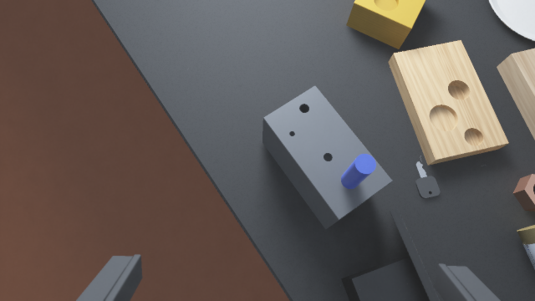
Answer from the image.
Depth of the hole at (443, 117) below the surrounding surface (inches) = 0.3
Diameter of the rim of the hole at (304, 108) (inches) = 0.4
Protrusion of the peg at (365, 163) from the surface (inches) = 2.2
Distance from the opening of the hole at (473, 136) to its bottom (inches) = 0.4
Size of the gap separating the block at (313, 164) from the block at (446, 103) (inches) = 3.2
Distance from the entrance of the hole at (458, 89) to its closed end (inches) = 0.5
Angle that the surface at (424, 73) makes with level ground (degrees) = 0
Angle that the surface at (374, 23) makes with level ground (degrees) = 90
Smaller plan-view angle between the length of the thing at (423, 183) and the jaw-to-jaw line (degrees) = 75
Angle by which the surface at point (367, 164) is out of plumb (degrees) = 90
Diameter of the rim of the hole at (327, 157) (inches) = 0.4
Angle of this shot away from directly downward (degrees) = 19
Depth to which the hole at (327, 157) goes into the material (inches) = 0.3
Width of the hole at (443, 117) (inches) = 1.4
